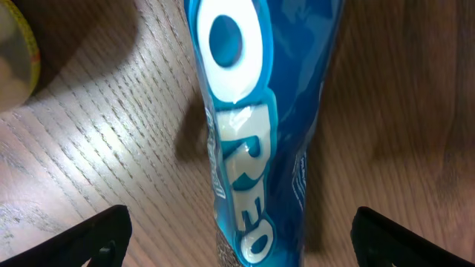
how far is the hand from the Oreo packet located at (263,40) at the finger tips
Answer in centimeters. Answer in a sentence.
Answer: The gap between the jaw tips and the Oreo packet located at (263,40) is about 6.9 centimeters.
